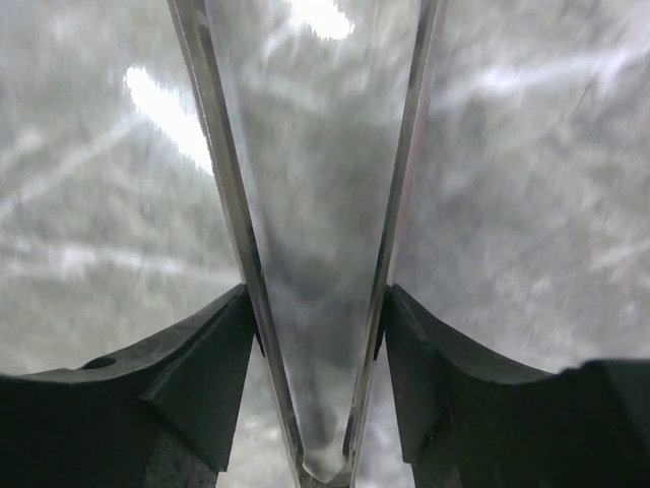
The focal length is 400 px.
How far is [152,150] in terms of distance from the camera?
0.438 ft

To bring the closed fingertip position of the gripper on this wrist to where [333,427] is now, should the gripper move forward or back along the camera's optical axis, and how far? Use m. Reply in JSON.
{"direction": "forward", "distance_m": 0.029}

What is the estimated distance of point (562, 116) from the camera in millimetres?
126

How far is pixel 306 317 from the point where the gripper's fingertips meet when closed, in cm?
1.4

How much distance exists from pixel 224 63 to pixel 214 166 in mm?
33

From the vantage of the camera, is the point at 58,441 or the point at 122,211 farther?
the point at 122,211

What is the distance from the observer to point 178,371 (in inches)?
3.10

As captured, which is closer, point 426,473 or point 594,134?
point 426,473

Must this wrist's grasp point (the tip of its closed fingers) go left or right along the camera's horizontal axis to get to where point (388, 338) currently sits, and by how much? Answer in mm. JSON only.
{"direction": "right", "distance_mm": 25}

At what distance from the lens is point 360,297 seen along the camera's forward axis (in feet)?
0.501

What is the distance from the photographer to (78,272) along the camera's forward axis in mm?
152

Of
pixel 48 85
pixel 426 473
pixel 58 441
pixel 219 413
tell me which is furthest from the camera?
pixel 48 85

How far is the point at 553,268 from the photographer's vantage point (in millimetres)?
147

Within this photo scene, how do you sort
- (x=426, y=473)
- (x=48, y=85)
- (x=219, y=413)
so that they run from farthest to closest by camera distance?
(x=48, y=85)
(x=219, y=413)
(x=426, y=473)

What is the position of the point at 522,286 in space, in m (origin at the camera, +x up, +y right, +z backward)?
(-0.017, 0.071, -0.150)

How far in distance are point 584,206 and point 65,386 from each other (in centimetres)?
15.2

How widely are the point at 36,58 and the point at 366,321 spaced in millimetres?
142

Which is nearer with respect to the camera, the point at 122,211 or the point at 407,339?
the point at 407,339

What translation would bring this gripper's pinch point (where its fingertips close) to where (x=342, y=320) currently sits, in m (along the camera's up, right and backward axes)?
(-0.012, 0.009, -0.008)

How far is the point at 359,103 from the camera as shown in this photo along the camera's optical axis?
126mm

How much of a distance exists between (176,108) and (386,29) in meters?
0.070

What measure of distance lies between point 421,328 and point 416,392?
15 mm

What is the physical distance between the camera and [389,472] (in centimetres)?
18.8

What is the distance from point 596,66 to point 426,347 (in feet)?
0.338

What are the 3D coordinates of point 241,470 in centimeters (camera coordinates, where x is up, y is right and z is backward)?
(-10.9, -4.4, -19.0)

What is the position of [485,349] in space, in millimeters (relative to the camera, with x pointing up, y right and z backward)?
(-23, 33, -87)

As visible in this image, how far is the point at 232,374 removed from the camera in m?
0.118
